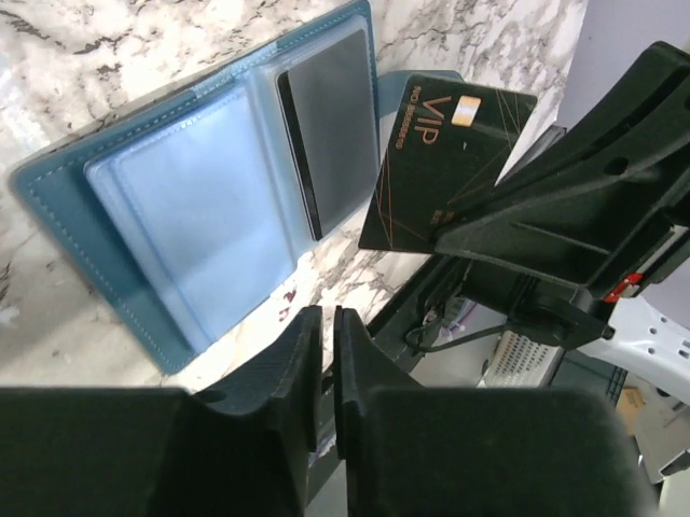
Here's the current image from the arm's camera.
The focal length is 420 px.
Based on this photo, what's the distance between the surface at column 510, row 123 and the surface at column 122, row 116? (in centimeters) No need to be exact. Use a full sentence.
The surface at column 510, row 123 and the surface at column 122, row 116 sit about 14cm from each other.
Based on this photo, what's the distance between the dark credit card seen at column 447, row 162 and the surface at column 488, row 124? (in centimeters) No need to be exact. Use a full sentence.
The dark credit card seen at column 447, row 162 and the surface at column 488, row 124 sit about 2cm from each other.
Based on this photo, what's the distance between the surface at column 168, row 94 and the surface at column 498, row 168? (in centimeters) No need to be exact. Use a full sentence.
The surface at column 168, row 94 and the surface at column 498, row 168 sit about 13cm from each other.
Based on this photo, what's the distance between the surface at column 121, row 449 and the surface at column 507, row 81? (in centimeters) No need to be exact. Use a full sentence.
The surface at column 121, row 449 and the surface at column 507, row 81 sit about 42cm from each other.
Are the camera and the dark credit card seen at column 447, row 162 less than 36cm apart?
Yes
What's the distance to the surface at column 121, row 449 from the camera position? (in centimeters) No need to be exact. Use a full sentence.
From the lens, the surface at column 121, row 449 is about 3cm away.
